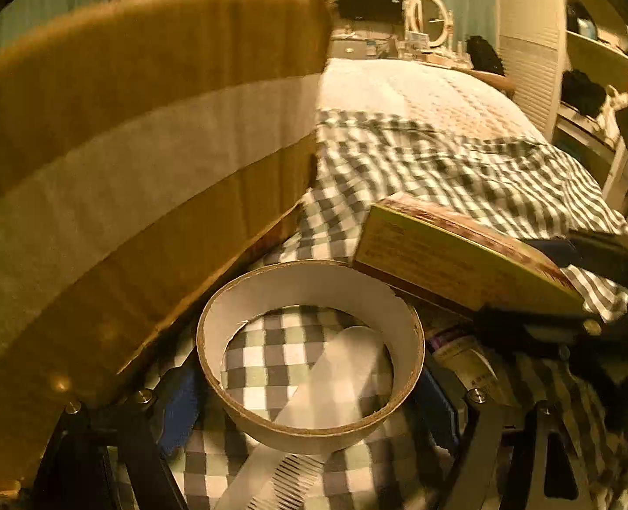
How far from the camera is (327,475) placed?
7.8 cm

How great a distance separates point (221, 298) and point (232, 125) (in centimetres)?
6.9

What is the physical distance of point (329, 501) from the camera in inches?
2.74

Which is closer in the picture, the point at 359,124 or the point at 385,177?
the point at 385,177

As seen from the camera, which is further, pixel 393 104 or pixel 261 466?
pixel 393 104

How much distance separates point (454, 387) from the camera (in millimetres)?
72

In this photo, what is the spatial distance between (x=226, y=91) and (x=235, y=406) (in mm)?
94

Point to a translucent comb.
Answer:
(276, 491)

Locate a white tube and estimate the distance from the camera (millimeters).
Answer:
(469, 364), 98 millimeters

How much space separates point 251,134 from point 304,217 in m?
0.101

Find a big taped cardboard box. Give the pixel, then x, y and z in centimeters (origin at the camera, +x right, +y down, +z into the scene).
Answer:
[123,189], at (-4.7, -1.7, 5.3)

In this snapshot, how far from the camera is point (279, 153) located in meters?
0.105

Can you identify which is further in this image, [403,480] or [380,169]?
[380,169]

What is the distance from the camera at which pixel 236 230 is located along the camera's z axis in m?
0.106

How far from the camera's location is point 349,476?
77 millimetres

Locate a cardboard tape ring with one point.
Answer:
(408, 320)

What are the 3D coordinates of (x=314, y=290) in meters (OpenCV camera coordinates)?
(0.000, 0.017, 0.131)

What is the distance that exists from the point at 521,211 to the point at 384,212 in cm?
19.8

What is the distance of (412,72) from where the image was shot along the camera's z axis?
343 mm

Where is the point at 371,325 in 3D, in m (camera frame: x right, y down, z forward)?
(0.028, 0.034, 0.126)

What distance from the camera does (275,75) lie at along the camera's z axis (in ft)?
0.250
